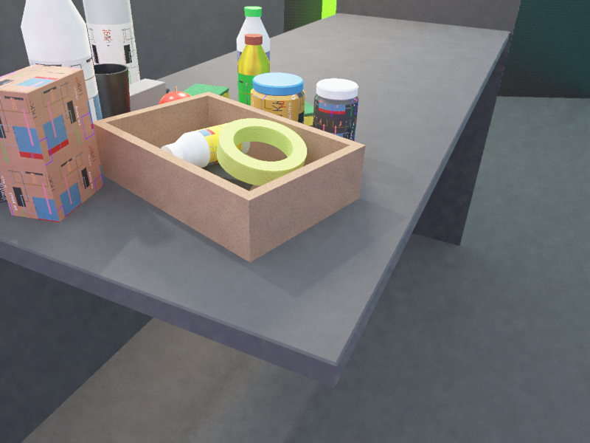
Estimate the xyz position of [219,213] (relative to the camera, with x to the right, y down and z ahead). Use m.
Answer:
(-0.081, -0.009, 0.526)

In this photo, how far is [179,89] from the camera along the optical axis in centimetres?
103.3

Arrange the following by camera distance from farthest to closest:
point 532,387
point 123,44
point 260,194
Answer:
point 532,387 → point 123,44 → point 260,194

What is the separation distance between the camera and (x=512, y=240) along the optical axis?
2.28m

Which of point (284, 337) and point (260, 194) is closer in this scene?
point (284, 337)

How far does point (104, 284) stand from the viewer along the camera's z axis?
0.50 metres

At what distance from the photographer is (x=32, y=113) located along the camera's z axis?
50.7 cm

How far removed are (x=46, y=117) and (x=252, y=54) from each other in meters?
0.39

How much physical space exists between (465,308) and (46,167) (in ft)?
5.41

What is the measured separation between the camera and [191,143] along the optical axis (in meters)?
0.61

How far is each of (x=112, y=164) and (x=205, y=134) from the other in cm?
13.4

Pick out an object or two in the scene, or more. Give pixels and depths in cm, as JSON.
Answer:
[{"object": "jar", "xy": [336, 107], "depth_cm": 68.9}, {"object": "box", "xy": [47, 142], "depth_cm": 53.6}]

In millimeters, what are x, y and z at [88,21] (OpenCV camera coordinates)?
(-350, -339, 837)

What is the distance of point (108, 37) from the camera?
0.84m

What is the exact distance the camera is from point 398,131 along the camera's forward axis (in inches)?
34.07

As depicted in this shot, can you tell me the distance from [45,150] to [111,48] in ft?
1.28

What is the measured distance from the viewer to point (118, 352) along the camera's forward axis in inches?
63.60

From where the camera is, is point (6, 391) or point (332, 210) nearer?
point (332, 210)
